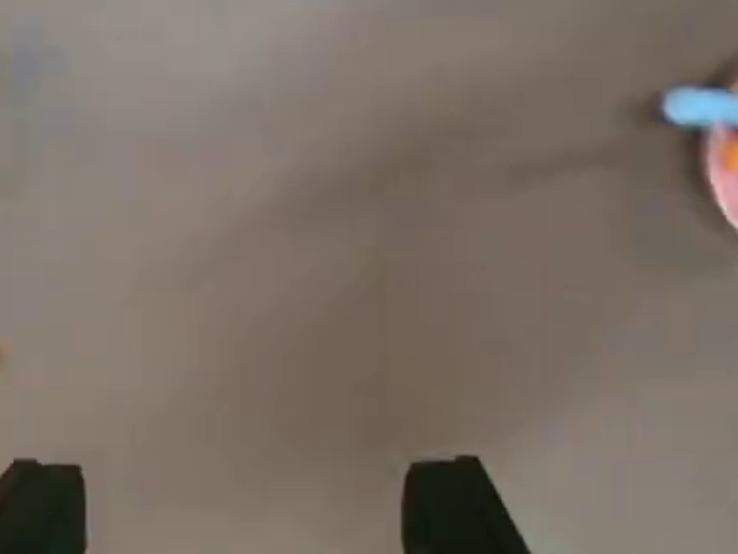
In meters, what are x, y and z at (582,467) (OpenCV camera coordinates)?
(0.161, 0.145, 0.596)

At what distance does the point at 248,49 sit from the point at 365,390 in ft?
0.84

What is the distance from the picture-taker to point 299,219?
50.2 centimetres

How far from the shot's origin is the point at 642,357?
0.56 metres

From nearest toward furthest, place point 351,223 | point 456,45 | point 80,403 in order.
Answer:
point 456,45 < point 351,223 < point 80,403

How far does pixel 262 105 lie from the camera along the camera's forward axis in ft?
1.54

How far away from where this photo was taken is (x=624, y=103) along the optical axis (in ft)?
1.60

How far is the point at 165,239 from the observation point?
0.50m

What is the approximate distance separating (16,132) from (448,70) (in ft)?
0.92

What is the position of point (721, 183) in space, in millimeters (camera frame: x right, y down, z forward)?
(215, -58, 478)

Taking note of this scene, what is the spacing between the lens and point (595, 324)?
54.9cm

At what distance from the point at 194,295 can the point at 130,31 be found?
181 millimetres

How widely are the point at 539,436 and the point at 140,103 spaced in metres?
0.38

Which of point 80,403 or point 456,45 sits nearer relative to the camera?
point 456,45

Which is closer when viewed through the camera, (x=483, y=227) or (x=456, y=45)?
(x=456, y=45)

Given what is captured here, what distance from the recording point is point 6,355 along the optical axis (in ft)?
1.72

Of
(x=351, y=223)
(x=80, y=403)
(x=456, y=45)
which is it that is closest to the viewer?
(x=456, y=45)

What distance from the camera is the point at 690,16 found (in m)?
0.47

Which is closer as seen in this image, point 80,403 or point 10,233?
point 10,233

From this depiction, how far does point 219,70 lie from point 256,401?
9.48 inches

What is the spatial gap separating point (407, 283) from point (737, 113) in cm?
22.4

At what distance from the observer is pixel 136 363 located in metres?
0.53

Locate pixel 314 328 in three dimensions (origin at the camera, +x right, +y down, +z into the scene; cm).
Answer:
(-4.0, 3.6, 53.3)
